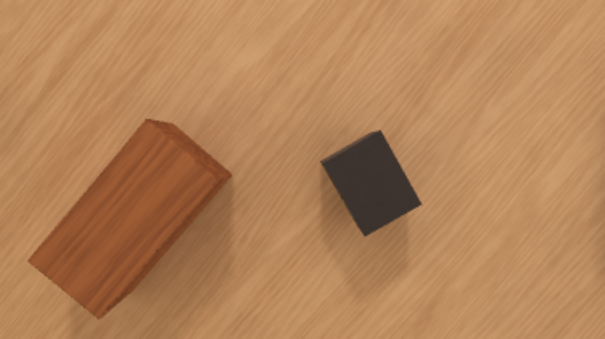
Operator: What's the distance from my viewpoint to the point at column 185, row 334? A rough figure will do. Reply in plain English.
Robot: Measured from the camera, the point at column 185, row 334 is 32 cm away.
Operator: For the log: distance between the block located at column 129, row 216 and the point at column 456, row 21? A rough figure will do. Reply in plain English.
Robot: The point at column 456, row 21 lies at a distance from the block located at column 129, row 216 of about 20 cm.
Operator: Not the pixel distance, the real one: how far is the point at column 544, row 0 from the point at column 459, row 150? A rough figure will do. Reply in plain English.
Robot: Taking depth into account, the point at column 544, row 0 and the point at column 459, row 150 are 9 cm apart.
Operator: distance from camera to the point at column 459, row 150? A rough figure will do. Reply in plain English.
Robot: The depth of the point at column 459, row 150 is 31 cm.
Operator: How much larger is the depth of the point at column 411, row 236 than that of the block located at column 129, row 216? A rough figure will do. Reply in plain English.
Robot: The front-to-back separation from the block located at column 129, row 216 back to the point at column 411, row 236 is 6 cm.
